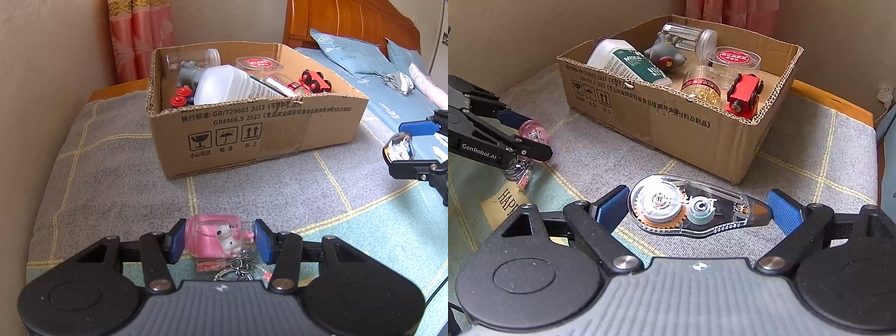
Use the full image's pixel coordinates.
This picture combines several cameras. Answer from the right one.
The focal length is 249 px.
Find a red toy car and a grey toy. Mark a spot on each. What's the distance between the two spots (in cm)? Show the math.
Red toy car: at (743, 96), depth ≈ 24.3 cm
Grey toy: at (664, 54), depth ≈ 33.1 cm
Difference across the image ≈ 11.7 cm
Depth difference = 33.1 − 24.3 = 8.8 cm
Straight-line distance = √(difference across the image² + depth difference²) = √(11.7² + 8.8²) = 14.6 cm
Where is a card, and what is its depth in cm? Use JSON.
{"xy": [505, 200], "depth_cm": 19.0}
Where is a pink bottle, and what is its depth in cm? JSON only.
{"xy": [536, 133], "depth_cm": 23.2}
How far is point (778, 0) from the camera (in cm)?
89.7
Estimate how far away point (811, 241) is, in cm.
6.6
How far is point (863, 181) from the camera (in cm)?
24.7
